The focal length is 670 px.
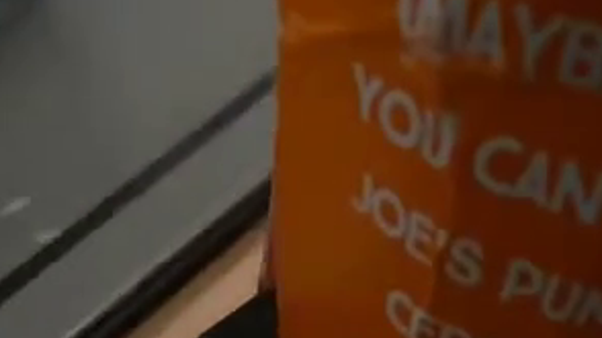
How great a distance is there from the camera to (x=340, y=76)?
0.200 feet

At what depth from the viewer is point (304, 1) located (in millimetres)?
64

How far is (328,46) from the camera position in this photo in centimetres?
6.1

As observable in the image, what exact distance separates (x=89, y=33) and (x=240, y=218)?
6.880 feet

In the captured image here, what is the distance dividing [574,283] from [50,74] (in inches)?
96.34

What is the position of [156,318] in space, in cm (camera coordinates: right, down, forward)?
(-10.4, 11.0, 50.8)

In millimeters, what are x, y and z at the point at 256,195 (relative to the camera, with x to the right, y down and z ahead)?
(-34, 22, 557)

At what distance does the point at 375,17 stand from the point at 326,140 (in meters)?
0.013

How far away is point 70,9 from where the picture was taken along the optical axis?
260.3 cm

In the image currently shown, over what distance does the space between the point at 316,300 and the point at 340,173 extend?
15 mm

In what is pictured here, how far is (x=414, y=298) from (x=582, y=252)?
0.016 m

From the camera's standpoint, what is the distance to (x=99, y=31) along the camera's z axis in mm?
2446

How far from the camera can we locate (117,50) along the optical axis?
2.348m

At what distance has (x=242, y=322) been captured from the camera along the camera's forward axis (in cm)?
8.1

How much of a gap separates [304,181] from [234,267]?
1.512 ft

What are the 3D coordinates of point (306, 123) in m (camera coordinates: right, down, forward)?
(0.001, -0.004, 0.067)

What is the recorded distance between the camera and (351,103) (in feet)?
0.199

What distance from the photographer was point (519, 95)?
0.171ft
